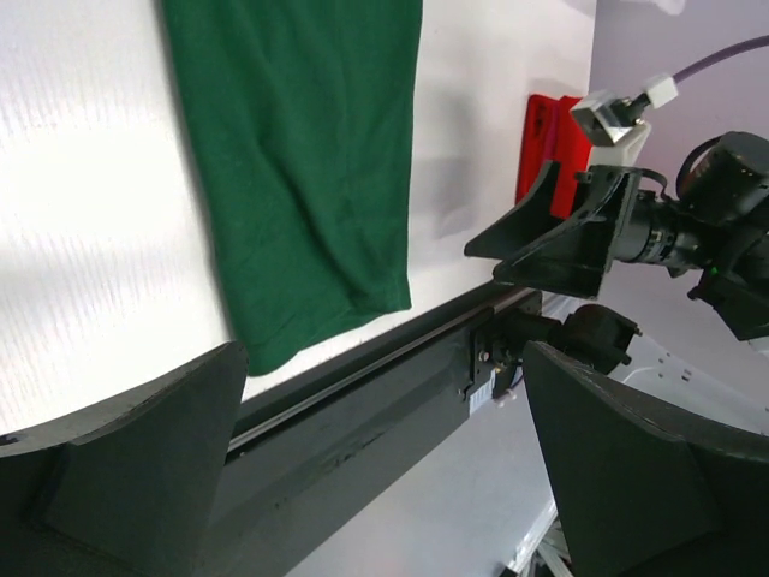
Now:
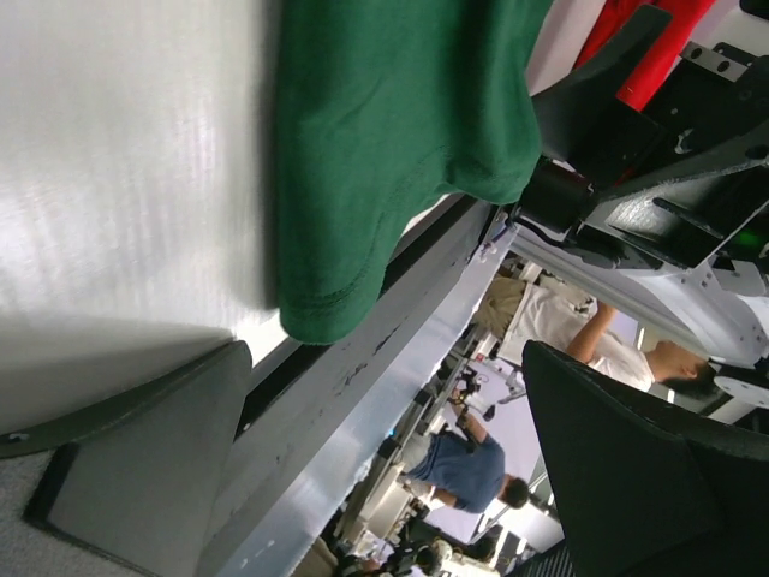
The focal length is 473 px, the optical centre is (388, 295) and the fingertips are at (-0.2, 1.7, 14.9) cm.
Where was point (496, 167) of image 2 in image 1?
[366, 289]
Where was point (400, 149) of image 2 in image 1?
[297, 283]
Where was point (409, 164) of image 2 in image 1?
[311, 292]
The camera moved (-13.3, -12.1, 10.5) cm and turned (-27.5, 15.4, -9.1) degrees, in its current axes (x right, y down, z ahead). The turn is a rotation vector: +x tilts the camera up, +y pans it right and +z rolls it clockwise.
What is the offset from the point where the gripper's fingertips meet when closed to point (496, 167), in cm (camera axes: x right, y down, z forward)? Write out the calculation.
Match in image 1: (366, 289)
Lens distortion: small
Without the rotation = (366, 289) rotated by (27.5, -15.4, 9.1) degrees = (241, 17)
Parallax in x = 241 - 496 = -255 px
Pixels from centre = 241 - 388 = -147 px
Depth = (focal length * move right - pixels from centre * move ahead) / parallax = (473 * (-13.3) - (-147) * 10.5) / (-255) = (-6290.9 - (-1543.5)) / (-255) = -4747.4 / (-255) = 18.6 cm
Right of the camera = (x - centre x) * depth / focal length = (496 - 388) * 18.6 / 473 = 4.2 cm
Down from the camera = (y - centre y) * depth / focal length = (167 - 295) * 18.6 / 473 = -5.0 cm
Offset = (right, down, depth) - fingertips = (4.2, -5.0, 18.6) - (-0.2, 1.7, 14.9) = (4.4, -6.7, 3.7) cm
Would closing now pinch that exact spot? no
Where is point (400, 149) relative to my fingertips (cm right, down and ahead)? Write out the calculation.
Match in image 1: (297, 283)
Lens distortion: small
Without the rotation = (297, 283) rotated by (27.5, -15.4, 9.1) degrees = (150, -14)
Parallax in x = 150 - 400 = -250 px
Pixels from centre = 150 - 388 = -238 px
Depth = (focal length * move right - pixels from centre * move ahead) / parallax = (473 * (-13.3) - (-238) * 10.5) / (-250) = (-6290.9 - (-2499)) / (-250) = -3791.9 / (-250) = 15.2 cm
Right of the camera = (x - centre x) * depth / focal length = (400 - 388) * 15.2 / 473 = 0.4 cm
Down from the camera = (y - centre y) * depth / focal length = (149 - 295) * 15.2 / 473 = -4.7 cm
Offset = (right, down, depth) - fingertips = (0.4, -4.7, 15.2) - (-0.2, 1.7, 14.9) = (0.6, -6.4, 0.3) cm
Would closing now pinch that exact spot? no
